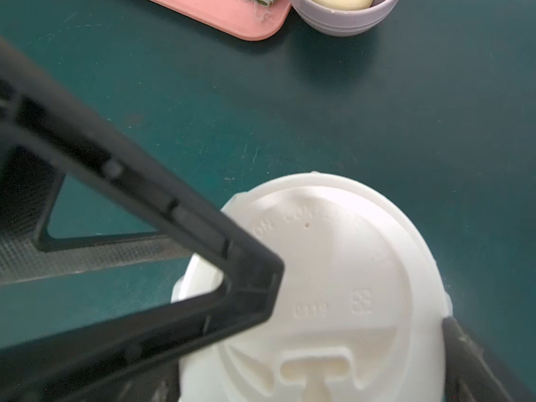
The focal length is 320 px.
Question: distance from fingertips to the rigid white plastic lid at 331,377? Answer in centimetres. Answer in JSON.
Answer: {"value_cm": 1.3}

